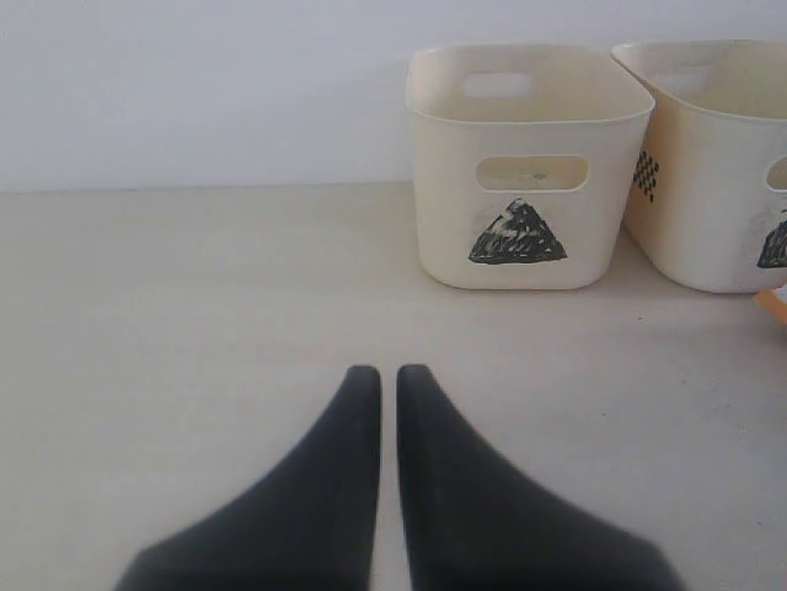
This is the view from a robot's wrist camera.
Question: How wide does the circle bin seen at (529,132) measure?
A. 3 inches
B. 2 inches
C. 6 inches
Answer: C

